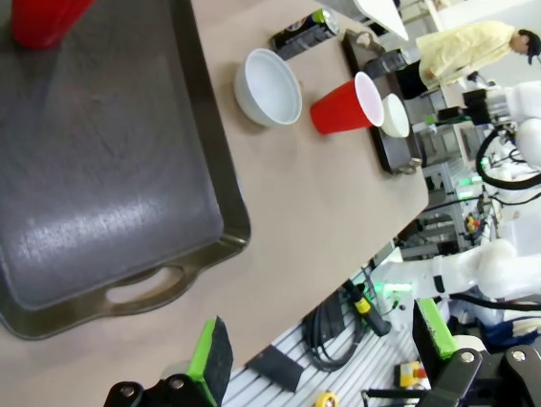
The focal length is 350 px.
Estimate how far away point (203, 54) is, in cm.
38.3
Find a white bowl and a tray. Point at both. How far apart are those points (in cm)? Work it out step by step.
White bowl: pixel (266, 88), depth ≈ 48.6 cm
Tray: pixel (119, 191), depth ≈ 30.0 cm
Offset across the image ≈ 19.0 cm
Depth offset = 48.6 - 30.0 = 18.6 cm
Straight-line distance = sqrt(offset across the image^2 + depth offset^2) = sqrt(19.0^2 + 18.6^2) = 26.6 cm
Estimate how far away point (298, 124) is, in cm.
55.5
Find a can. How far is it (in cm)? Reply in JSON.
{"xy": [319, 26], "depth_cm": 46.1}
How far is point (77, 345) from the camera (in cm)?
23.2
